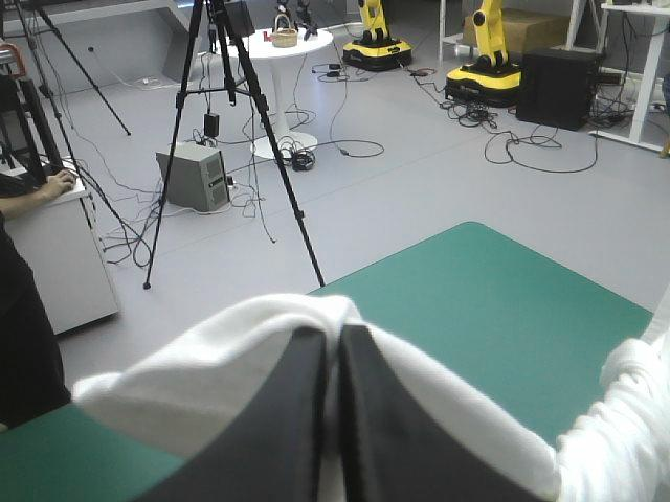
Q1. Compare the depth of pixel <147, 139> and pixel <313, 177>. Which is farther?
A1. Looking at pixel <147, 139> and pixel <313, 177>, the one further back is pixel <147, 139>.

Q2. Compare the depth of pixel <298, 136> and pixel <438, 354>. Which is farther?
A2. Looking at pixel <298, 136> and pixel <438, 354>, the one further back is pixel <298, 136>.

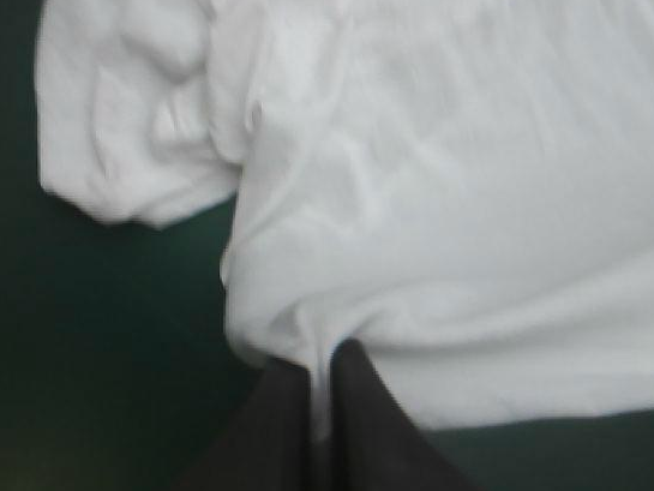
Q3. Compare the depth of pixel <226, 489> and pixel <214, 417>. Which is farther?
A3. Looking at pixel <226, 489> and pixel <214, 417>, the one further back is pixel <214, 417>.

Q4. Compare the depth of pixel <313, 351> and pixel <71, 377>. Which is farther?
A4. Looking at pixel <313, 351> and pixel <71, 377>, the one further back is pixel <71, 377>.

